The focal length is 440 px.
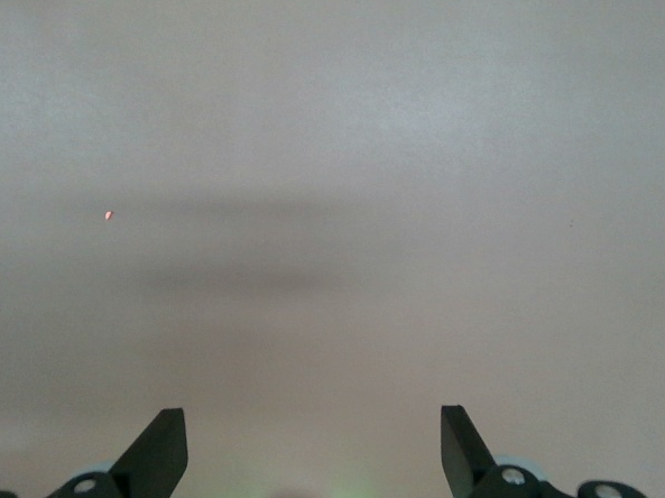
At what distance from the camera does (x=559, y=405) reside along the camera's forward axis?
65.9 cm

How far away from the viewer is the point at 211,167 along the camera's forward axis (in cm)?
59.7

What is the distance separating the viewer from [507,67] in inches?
21.80

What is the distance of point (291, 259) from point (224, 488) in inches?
16.21

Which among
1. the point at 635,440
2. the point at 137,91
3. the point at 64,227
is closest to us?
the point at 137,91

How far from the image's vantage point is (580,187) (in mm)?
584

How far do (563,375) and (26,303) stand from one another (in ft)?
2.681

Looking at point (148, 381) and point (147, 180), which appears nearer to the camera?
point (147, 180)

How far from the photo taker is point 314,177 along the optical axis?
0.595 m

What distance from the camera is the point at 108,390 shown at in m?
0.681

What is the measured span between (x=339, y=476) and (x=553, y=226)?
513 millimetres

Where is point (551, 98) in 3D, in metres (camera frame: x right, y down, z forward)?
(0.286, -0.198, 0.560)

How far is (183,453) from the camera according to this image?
149 mm

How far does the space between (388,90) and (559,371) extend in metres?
0.486

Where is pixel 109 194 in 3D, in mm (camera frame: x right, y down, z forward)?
(-311, -76, 611)

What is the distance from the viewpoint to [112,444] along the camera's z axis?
70.3 cm

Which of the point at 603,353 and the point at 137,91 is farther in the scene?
the point at 603,353

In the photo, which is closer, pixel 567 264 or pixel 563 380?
pixel 567 264

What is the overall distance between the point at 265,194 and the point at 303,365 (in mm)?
263

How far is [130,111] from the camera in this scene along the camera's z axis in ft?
1.917

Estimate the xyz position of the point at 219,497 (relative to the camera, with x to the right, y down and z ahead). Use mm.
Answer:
(-190, 416, 720)

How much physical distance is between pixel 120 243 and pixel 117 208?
0.170 feet

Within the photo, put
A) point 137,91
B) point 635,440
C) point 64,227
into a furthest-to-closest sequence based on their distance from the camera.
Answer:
point 635,440, point 64,227, point 137,91
